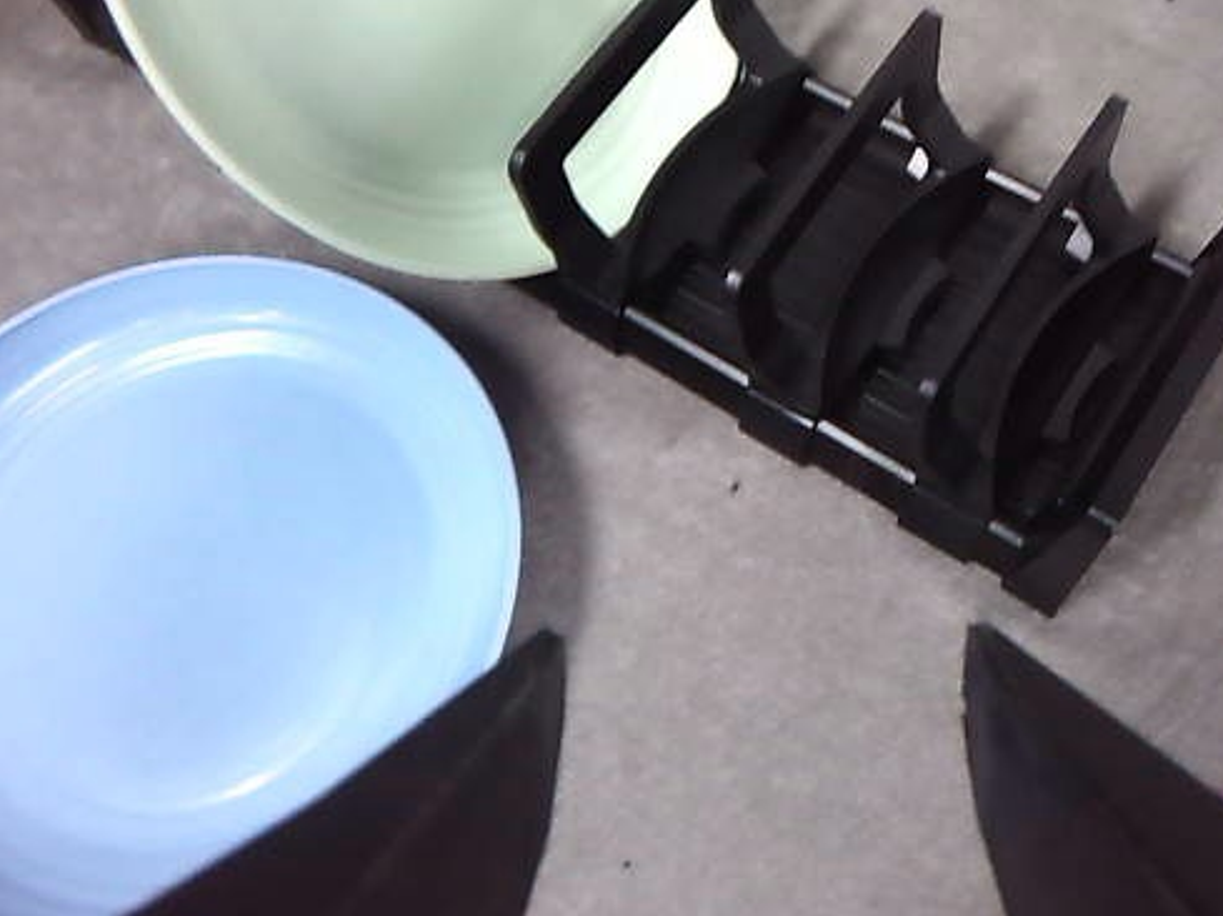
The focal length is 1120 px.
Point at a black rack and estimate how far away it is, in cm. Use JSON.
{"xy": [841, 349], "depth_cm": 32.8}
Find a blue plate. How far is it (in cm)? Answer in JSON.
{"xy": [233, 511], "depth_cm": 33.6}
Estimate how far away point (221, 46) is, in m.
0.282
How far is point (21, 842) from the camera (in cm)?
29.7
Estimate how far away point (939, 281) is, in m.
0.346
